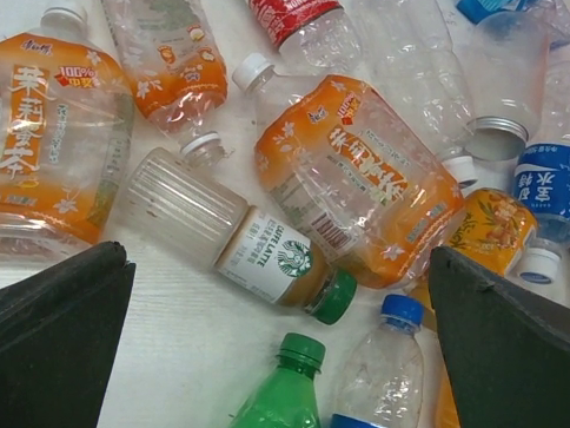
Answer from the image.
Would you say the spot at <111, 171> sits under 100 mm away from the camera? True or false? false
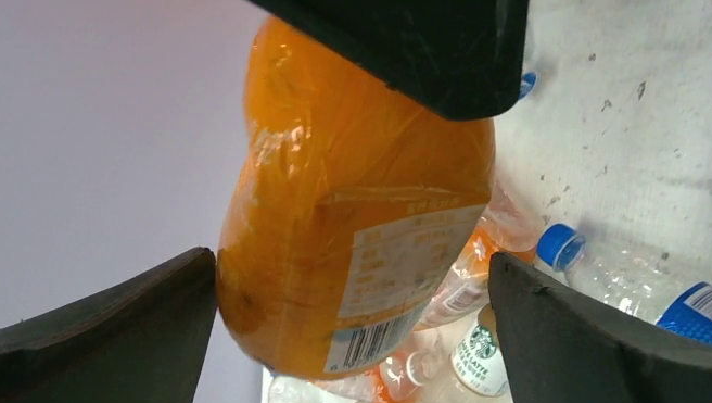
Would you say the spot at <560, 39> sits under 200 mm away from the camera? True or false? false
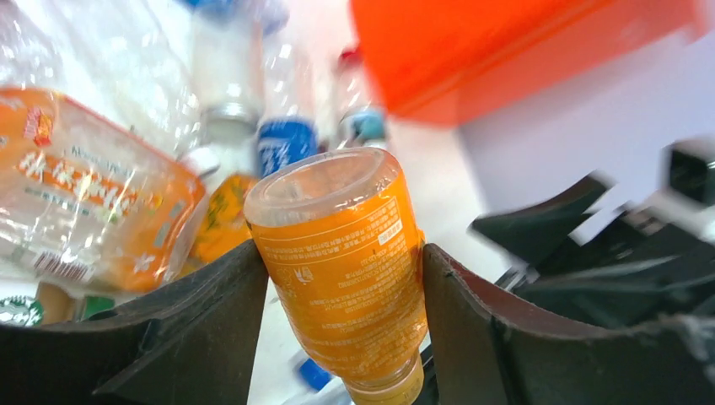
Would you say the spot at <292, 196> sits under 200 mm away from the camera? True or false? true
